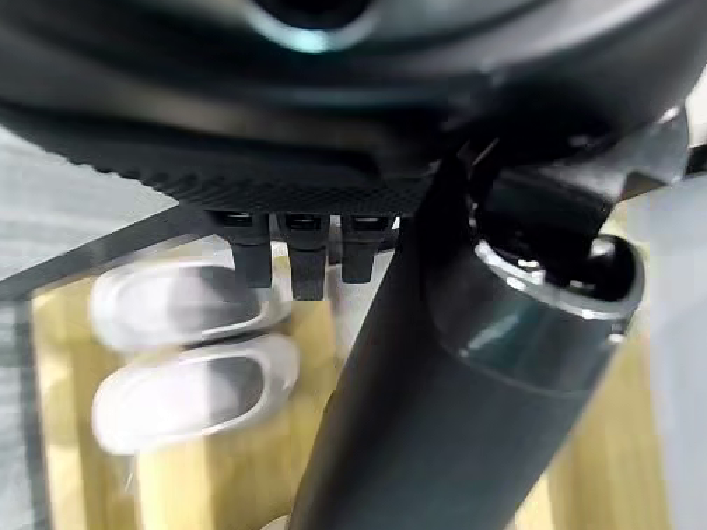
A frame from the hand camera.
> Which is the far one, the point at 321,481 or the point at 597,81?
point at 321,481
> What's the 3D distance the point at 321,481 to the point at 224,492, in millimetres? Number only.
448
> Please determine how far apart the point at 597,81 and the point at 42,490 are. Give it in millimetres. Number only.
748
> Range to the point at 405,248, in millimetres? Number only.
62
